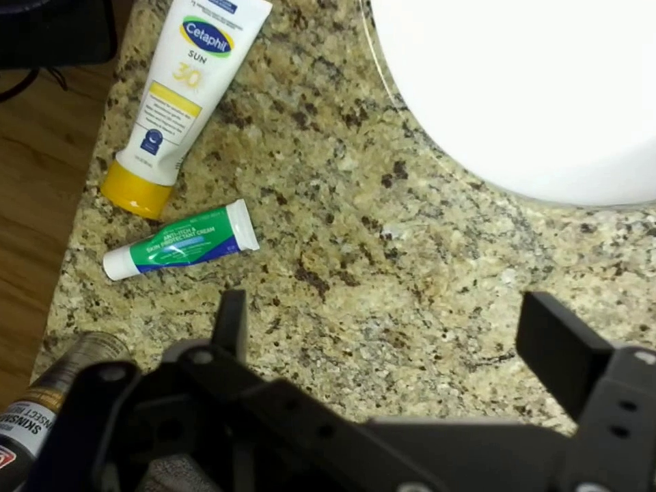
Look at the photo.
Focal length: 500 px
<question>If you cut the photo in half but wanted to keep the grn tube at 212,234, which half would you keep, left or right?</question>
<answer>left</answer>
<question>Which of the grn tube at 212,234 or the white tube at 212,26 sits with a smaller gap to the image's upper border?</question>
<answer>the white tube</answer>
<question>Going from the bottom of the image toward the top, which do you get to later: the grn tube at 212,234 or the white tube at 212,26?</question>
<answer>the white tube</answer>
